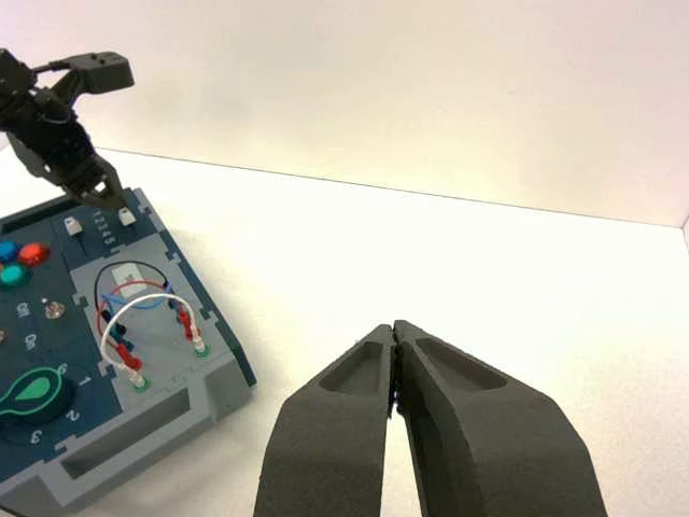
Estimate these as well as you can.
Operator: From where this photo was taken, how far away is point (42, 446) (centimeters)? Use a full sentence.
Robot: Measured from the camera, point (42, 446) is 36.9 cm away.
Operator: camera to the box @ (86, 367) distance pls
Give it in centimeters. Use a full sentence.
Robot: The box @ (86, 367) appears at a camera distance of 41.8 cm.
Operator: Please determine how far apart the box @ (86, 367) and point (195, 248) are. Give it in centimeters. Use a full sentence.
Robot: The actual distance between the box @ (86, 367) and point (195, 248) is close to 24.9 cm.
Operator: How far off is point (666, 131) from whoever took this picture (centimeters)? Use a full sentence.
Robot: Point (666, 131) is at a depth of 52.2 cm.
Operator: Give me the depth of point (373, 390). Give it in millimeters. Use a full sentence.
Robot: The distance between the lens and point (373, 390) is 89 mm.
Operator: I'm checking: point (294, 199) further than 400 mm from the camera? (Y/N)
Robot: Y
